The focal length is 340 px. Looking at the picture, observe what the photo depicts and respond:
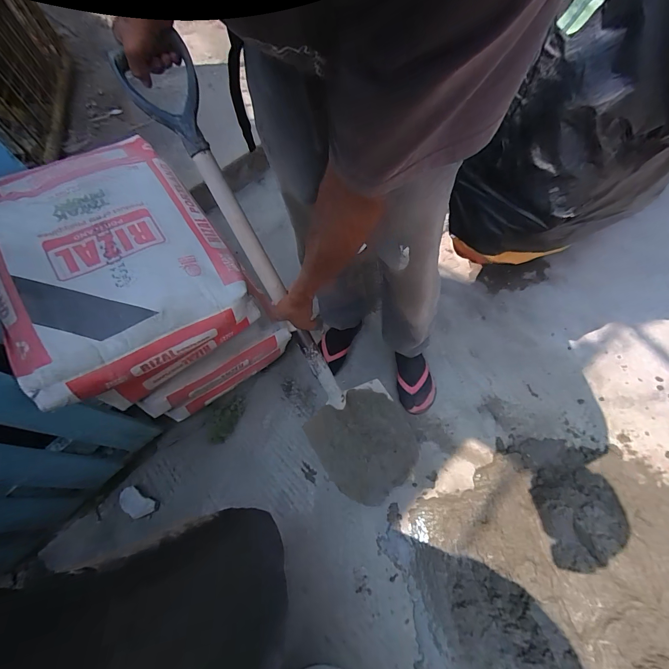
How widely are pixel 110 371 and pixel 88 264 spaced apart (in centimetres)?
22.1

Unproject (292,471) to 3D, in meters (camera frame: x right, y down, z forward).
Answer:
(-0.121, 0.396, 0.985)

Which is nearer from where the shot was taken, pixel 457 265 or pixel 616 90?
pixel 616 90

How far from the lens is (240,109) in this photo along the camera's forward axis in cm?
58.8

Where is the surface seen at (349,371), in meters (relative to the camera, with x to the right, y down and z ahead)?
(0.050, 0.122, 1.113)

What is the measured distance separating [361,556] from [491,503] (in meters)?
0.354

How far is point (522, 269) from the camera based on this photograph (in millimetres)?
1202

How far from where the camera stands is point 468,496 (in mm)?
882

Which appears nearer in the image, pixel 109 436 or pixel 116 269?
pixel 116 269

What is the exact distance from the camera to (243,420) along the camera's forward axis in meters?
1.060

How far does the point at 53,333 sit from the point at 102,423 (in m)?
0.325

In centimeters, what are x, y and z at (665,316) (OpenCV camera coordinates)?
(103.4, -5.5, 106.1)

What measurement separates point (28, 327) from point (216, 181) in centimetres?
42.1

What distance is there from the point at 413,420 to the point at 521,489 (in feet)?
1.043

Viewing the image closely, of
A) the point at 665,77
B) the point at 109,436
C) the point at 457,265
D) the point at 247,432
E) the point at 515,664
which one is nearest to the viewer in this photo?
the point at 665,77

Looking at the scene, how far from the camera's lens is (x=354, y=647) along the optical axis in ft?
2.560

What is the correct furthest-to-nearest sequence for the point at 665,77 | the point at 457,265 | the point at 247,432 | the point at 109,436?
the point at 457,265, the point at 247,432, the point at 109,436, the point at 665,77

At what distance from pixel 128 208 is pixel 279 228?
0.732 meters

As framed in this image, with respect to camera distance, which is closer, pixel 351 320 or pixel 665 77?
pixel 665 77

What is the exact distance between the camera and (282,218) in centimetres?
142.0

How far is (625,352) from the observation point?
1.025 meters

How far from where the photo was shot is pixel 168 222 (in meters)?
0.736

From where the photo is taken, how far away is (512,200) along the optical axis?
0.711 meters
